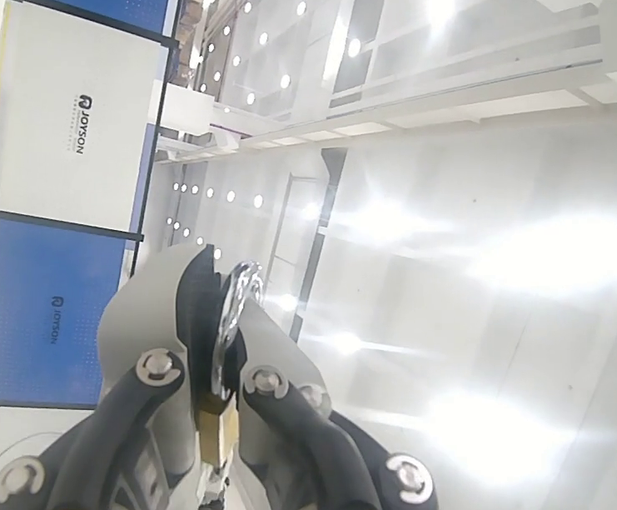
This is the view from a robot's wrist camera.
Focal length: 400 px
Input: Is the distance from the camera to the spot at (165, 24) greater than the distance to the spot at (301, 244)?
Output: no
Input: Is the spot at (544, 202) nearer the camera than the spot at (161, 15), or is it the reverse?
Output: Closer: the spot at (161, 15)
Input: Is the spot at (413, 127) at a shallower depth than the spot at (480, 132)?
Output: no
